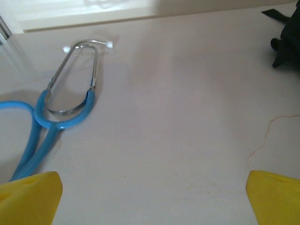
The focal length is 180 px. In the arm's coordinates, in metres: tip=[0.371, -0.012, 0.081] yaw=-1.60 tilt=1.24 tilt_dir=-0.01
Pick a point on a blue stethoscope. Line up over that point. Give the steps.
Blue stethoscope: pixel (63, 124)
Where the gripper would land: (159, 216)
Offset right in the picture ≈ -0.101 m
Offset up in the picture ≈ 0.088 m
Picture right, in the arm's axes = (cos(yaw), sin(yaw)) = (cos(-1.60), sin(-1.60)) = (-0.029, -1.000)
Picture up, in the arm's axes = (-sin(yaw), cos(yaw)) = (1.000, -0.029)
Move = offset right × picture right + offset up × picture up = -0.101 × (-0.029, -1.000) + 0.088 × (1.000, -0.029) = (0.091, 0.098) m
Goal = tip + move = (0.371, -0.012) + (0.091, 0.098) = (0.462, 0.086) m
Length of the move = √(0.091² + 0.098²) = 0.134 m
Lined up to begin with (within 0.02 m)? 0.134 ≥ 0.02, so no
